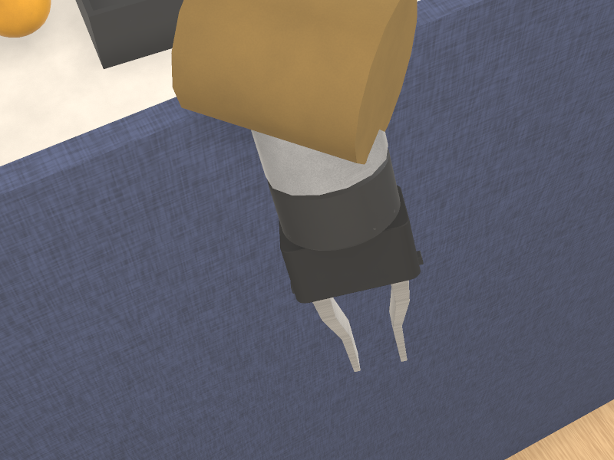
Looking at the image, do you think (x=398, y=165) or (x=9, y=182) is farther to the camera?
(x=398, y=165)

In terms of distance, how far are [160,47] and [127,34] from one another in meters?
0.044

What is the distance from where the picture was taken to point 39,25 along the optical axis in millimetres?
1002

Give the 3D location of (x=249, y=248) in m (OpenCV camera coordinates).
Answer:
(-0.043, 0.013, 0.691)

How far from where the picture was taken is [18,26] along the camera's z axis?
0.982 metres

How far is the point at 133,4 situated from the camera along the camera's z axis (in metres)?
0.940

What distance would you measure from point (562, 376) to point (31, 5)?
921mm

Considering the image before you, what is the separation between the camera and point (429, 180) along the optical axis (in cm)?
74.6

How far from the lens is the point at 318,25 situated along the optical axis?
46.3 centimetres

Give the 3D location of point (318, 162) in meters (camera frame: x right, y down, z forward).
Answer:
(0.006, -0.037, 0.510)

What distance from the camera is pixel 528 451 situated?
1.642 meters

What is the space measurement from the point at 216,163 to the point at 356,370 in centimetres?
16.9

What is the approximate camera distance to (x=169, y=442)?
0.886 m

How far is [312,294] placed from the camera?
574mm

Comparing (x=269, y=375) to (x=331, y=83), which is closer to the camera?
(x=331, y=83)

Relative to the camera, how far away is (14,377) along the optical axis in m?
0.669

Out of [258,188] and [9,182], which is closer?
[9,182]

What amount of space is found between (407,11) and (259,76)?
8.9 cm

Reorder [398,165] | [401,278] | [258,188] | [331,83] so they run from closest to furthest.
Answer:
[331,83] → [401,278] → [258,188] → [398,165]

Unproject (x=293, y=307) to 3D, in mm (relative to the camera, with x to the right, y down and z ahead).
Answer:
(-12, 67, 799)

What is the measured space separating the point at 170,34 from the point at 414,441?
64.8 centimetres

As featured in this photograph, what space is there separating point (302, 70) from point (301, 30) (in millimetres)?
20

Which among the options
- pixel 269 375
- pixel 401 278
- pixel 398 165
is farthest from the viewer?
pixel 269 375
